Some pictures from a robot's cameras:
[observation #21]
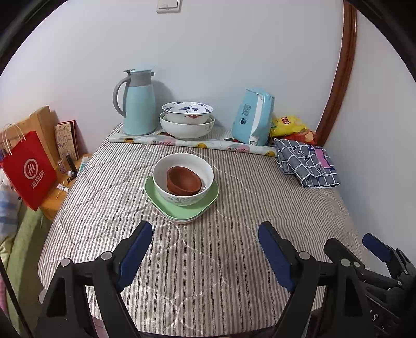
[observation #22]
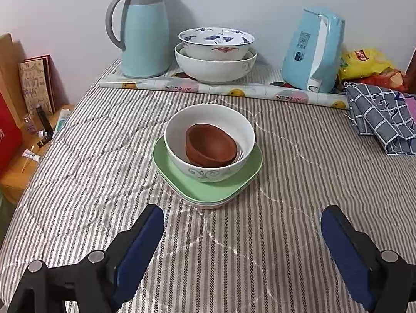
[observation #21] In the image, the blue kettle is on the left.
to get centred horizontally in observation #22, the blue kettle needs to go right.
